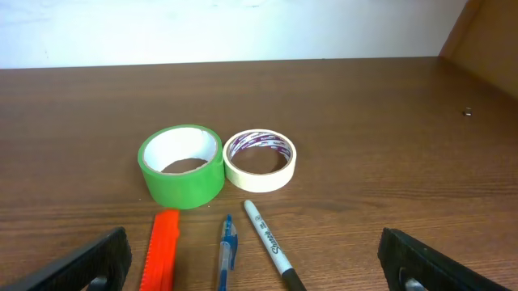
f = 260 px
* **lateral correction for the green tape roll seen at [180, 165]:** left
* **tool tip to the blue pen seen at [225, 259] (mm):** 158
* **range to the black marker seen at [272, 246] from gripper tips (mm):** 159
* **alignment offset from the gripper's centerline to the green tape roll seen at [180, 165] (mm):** 98 left, then 92 down
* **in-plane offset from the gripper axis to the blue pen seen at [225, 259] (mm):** 29 left, then 121 down
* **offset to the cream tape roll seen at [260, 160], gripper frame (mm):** 3 right, then 92 down, then 234 forward
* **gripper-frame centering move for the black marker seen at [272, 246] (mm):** 14 right, then 115 down
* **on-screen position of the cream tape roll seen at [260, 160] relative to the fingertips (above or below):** above
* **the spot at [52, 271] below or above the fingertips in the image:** below
